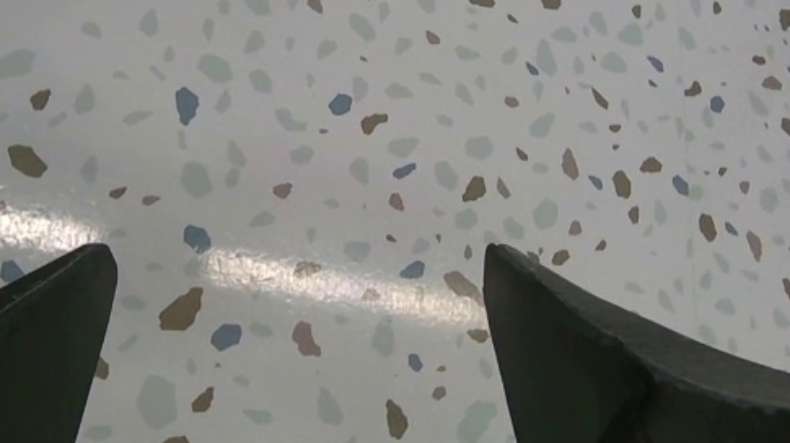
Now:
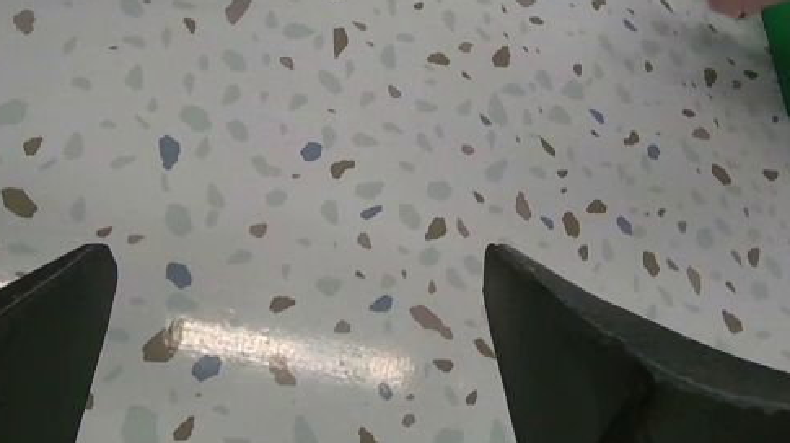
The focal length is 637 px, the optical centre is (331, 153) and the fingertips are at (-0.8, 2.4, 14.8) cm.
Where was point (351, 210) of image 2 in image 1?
[382, 169]
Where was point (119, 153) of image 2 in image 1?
[133, 107]
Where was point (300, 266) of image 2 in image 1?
[327, 229]
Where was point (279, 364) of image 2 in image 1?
[302, 333]
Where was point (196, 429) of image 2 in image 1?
[215, 400]
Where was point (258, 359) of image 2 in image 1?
[280, 327]
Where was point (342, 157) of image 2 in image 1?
[374, 110]
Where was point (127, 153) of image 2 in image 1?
[142, 107]
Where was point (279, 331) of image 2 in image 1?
[303, 298]
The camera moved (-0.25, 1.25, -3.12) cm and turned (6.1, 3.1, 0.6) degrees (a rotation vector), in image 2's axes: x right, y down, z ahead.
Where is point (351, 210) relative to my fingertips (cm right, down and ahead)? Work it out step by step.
Match in image 1: (382, 169)
Lens distortion: small
Corrected for the turn = (382, 169) rotated by (-6.1, -3.1, -0.6) degrees = (348, 237)
Disparity in y = 237 - 210 = 27 px
Pixels from centre = 237 - 153 = 84 px
Depth = (focal length × move down - pixels from centre × move ahead) / disparity = (637 × 1.25 - 84 × (-3.12)) / 27 = (796.25 - (-262.08)) / 27 = 1058.33 / 27 = 39.2 cm
Right of the camera = (x - centre x) × depth / focal length = (351 - 331) × 39.2 / 637 = 1.2 cm
Down from the camera = (y - centre y) × depth / focal length = (210 - 153) × 39.2 / 637 = 3.5 cm
From the fingertips = (right, down, depth) - fingertips = (1.2, 3.5, 39.2) - (-0.8, 2.4, 14.8) = (2.0, 1.1, 24.4) cm
Between the fingers? no
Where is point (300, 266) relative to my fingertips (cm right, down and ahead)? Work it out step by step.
Match in image 1: (327, 229)
Lens distortion: small
Corrected for the turn = (327, 229) rotated by (-6.1, -3.1, -0.6) degrees = (293, 299)
Disparity in y = 299 - 266 = 33 px
Pixels from centre = 299 - 153 = 146 px
Depth = (focal length × move down - pixels from centre × move ahead) / disparity = (637 × 1.25 - 146 × (-3.12)) / 33 = (796.25 - (-455.52)) / 33 = 1251.77 / 33 = 37.9 cm
Right of the camera = (x - centre x) × depth / focal length = (300 - 331) × 37.9 / 637 = -1.8 cm
Down from the camera = (y - centre y) × depth / focal length = (266 - 153) × 37.9 / 637 = 6.7 cm
From the fingertips = (right, down, depth) - fingertips = (-1.8, 6.7, 37.9) - (-0.8, 2.4, 14.8) = (-1.0, 4.3, 23.1) cm
Between the fingers? no
